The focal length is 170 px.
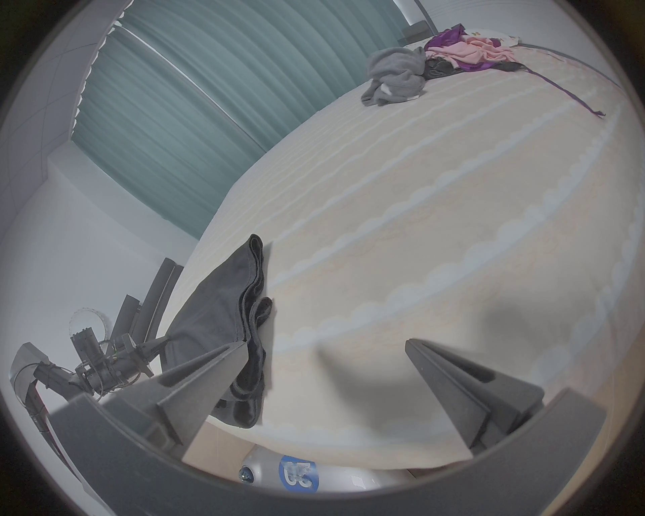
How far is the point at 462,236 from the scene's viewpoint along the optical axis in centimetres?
9.8

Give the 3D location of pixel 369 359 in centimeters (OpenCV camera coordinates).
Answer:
(2.9, 6.1, 9.6)

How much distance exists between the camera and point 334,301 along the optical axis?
0.136 metres

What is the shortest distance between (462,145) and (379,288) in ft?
0.577

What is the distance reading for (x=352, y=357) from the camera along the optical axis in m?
0.103

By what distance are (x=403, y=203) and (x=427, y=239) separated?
4.6 cm

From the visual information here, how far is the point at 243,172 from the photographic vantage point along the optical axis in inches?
60.96

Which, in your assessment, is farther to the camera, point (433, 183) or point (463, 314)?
point (433, 183)

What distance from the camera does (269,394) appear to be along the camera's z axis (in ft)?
0.393

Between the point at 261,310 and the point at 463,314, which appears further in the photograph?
the point at 261,310

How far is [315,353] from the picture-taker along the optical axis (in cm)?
11.9

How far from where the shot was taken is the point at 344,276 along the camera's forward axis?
0.466ft

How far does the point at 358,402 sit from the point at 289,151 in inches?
28.01

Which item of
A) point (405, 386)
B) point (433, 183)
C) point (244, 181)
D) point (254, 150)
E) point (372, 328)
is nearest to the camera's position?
point (405, 386)

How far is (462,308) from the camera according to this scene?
0.079m

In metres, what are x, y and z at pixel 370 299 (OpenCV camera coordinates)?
(0.034, 0.028, 0.118)

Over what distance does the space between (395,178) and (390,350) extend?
162 millimetres

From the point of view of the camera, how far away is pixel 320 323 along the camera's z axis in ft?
0.432

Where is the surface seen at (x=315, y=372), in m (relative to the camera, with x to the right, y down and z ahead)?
(-0.005, 0.080, 0.111)

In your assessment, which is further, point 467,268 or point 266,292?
point 266,292

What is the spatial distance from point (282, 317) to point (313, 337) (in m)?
0.045

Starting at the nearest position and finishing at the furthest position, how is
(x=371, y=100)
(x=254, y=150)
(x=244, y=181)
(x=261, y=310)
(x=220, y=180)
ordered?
(x=261, y=310) → (x=371, y=100) → (x=244, y=181) → (x=254, y=150) → (x=220, y=180)

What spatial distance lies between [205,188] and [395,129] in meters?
2.077
